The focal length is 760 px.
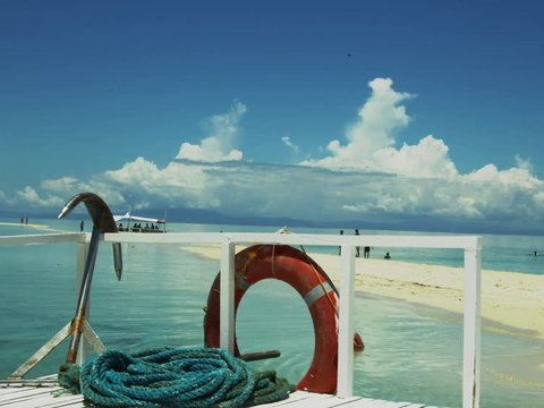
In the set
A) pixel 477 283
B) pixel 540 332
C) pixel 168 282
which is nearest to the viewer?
pixel 477 283

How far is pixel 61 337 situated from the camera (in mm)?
4551

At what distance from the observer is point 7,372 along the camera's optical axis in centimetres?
857

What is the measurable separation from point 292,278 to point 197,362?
0.85 m

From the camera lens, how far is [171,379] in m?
3.82

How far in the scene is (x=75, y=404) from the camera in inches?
152

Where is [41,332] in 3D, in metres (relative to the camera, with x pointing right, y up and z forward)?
(-3.53, -1.97, 11.72)

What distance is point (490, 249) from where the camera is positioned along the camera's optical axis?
2674 inches

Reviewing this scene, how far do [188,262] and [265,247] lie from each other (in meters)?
27.2

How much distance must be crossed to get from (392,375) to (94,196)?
4.65m

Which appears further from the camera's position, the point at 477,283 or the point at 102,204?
the point at 102,204

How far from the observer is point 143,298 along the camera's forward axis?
54.2 ft

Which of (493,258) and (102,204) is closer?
(102,204)

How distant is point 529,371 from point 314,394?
18.7ft

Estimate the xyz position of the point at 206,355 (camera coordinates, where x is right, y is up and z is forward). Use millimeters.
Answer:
(-352, -818, 4109)

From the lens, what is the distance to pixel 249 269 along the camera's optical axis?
4720 mm

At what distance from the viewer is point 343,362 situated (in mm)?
4081

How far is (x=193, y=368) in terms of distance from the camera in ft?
13.1

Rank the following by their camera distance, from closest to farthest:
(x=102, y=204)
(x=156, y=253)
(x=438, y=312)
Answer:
1. (x=102, y=204)
2. (x=438, y=312)
3. (x=156, y=253)

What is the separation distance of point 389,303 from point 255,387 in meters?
12.5

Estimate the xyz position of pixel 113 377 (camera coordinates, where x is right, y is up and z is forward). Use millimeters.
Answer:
(-784, -863, 3782)

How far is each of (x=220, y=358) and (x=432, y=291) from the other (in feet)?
51.4

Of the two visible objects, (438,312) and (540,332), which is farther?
(438,312)
